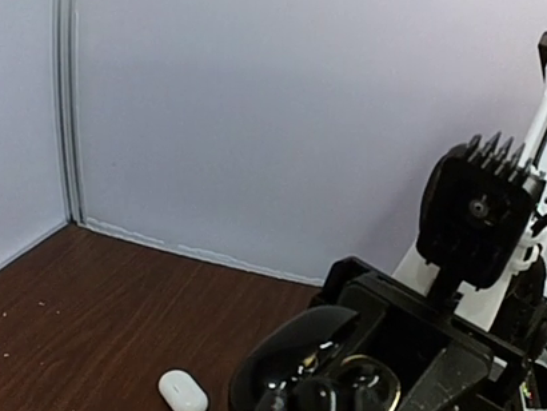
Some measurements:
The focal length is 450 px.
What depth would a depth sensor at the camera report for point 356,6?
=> approximately 22.6 inches
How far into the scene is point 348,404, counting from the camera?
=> approximately 3.5 inches
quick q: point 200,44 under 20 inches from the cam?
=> nope
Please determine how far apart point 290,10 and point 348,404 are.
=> approximately 24.0 inches
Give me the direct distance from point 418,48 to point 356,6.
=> approximately 4.1 inches
